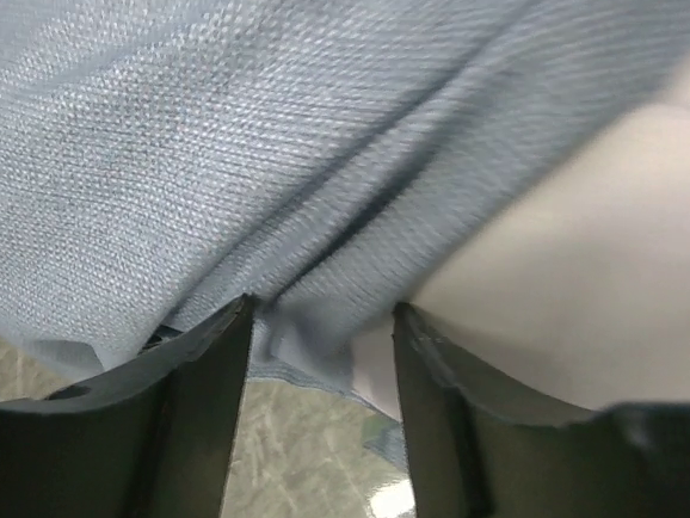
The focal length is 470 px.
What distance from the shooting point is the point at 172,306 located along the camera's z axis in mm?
167

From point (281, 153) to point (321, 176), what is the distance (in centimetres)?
1.3

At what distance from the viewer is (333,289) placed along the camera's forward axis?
14.3 centimetres

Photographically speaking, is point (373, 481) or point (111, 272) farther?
point (373, 481)

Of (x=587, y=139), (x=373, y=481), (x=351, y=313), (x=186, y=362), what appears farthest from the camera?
(x=373, y=481)

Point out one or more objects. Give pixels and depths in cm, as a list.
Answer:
- pillowcase [259, 121]: 13.2 cm
- pillow [581, 239]: 11.5 cm

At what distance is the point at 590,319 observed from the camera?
121 mm

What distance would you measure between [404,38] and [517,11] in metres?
0.03

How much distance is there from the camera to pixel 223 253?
0.15m

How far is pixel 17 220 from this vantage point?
17.9 cm

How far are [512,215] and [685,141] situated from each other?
0.133ft

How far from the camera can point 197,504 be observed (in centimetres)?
9.4

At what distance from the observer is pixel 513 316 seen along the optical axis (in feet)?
0.42

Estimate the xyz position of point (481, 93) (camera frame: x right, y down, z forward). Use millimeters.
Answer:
(34, -41, 115)

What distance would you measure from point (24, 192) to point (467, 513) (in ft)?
0.60

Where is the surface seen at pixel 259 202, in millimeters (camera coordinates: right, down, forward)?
(-25, -17, 137)

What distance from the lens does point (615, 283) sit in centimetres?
11.6

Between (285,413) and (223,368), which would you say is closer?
(223,368)
